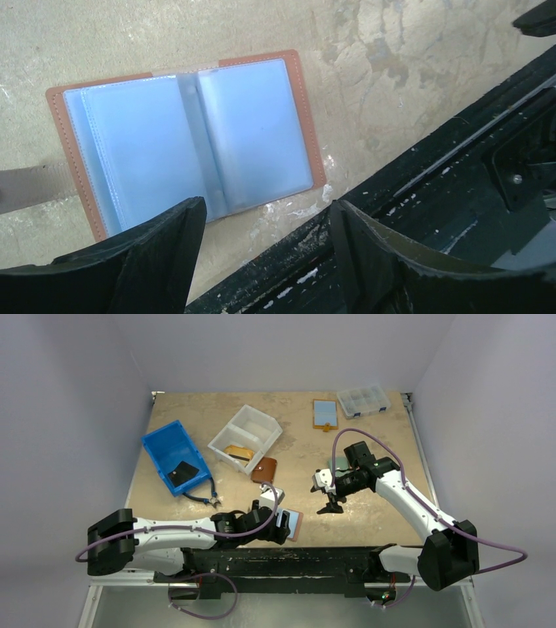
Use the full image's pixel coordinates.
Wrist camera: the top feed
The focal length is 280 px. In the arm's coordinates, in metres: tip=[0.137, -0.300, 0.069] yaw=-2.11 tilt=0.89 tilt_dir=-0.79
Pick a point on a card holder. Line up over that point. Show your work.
Card holder: pixel (187, 140)
Going straight down, the gripper lands at: (248, 194)
Offset right in the image ≈ -0.041 m
Offset up in the image ≈ 0.036 m
Image right, in the arm's axes = (cos(yaw), sin(yaw)) = (cos(-2.11), sin(-2.11)) = (-0.513, -0.858)
Image up, in the arm's axes = (-sin(yaw), cos(yaw)) = (0.858, -0.513)
Move = offset right · image right + offset up · image up = -0.041 · (-0.513, -0.858) + 0.036 · (0.858, -0.513) = (0.052, 0.017) m
New position = tip + move = (0.137, -0.300) + (0.052, 0.017) = (0.189, -0.283) m
Distance to move = √(0.052² + 0.017²) = 0.055 m
Lined up before moving (within 0.02 m)? 0.055 ≥ 0.02, so no
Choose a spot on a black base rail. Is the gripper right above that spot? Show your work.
Black base rail: pixel (426, 196)
Going straight down, the gripper lands at: (248, 194)
Offset right in the image ≈ 0.165 m
Offset up in the image ≈ -0.006 m
Image right, in the arm's axes = (cos(yaw), sin(yaw)) = (cos(-2.11), sin(-2.11)) = (-0.513, -0.858)
Image up, in the arm's axes = (-sin(yaw), cos(yaw)) = (0.858, -0.513)
Move = offset right · image right + offset up · image up = 0.165 · (-0.513, -0.858) + (-0.006) · (0.858, -0.513) = (-0.090, -0.138) m
New position = tip + move = (0.137, -0.300) + (-0.090, -0.138) = (0.047, -0.438) m
Distance to move = √((-0.090)² + (-0.138)²) = 0.165 m
Lined up (within 0.02 m)? 0.165 ≥ 0.02, so no
